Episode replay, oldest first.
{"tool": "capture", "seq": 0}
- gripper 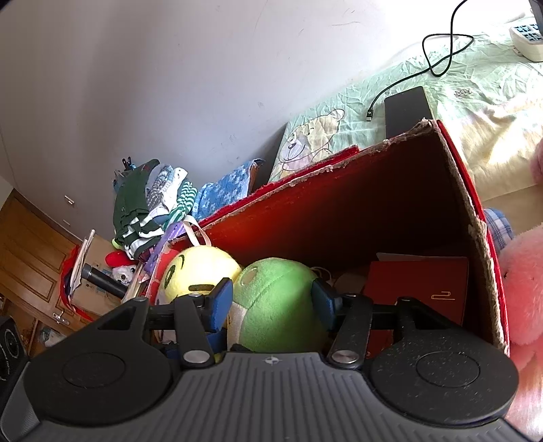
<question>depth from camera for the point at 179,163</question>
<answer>~79.1 cm.</answer>
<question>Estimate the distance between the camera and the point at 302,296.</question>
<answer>~12.9 cm.</answer>
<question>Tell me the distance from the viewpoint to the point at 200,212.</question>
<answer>~67.5 cm.</answer>
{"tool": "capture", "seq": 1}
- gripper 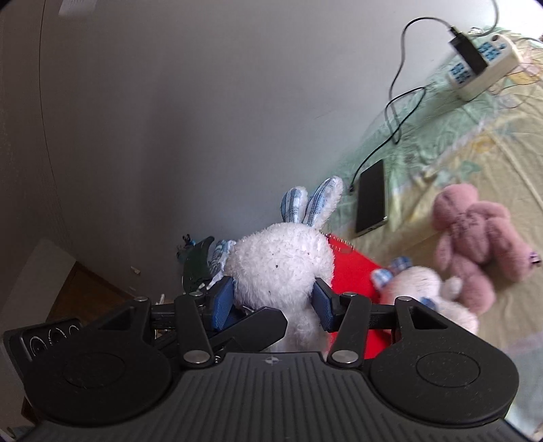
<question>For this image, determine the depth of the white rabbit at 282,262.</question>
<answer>~13.1 cm.</answer>
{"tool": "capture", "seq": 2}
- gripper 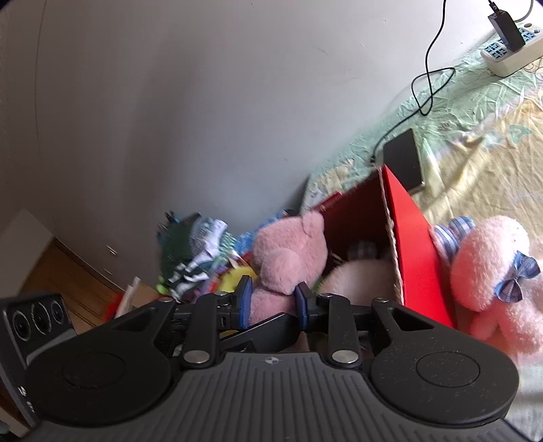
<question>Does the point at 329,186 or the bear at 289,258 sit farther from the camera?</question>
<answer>The point at 329,186.</answer>
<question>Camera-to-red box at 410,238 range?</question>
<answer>~15.3 cm.</answer>
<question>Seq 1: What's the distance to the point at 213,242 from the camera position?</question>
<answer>~94.3 cm.</answer>
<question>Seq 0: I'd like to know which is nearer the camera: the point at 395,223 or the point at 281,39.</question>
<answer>The point at 395,223.</answer>
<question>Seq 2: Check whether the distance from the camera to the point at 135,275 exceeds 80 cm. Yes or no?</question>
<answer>Yes.</answer>
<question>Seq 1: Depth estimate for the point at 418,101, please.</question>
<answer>~45.2 cm.</answer>
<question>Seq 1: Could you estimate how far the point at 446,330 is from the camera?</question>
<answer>~6.0 cm.</answer>
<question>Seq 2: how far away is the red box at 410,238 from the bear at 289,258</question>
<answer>~8.7 cm.</answer>
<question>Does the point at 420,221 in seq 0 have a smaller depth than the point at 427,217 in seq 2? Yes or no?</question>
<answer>Yes.</answer>
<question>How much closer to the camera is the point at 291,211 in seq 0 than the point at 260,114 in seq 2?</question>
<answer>43.6 cm.</answer>
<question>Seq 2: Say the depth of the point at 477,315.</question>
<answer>~14.2 cm.</answer>
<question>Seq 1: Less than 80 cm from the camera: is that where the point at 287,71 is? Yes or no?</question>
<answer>Yes.</answer>
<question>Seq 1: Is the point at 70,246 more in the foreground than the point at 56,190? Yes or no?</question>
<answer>No.</answer>
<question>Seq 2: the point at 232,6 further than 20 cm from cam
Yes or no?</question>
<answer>Yes.</answer>
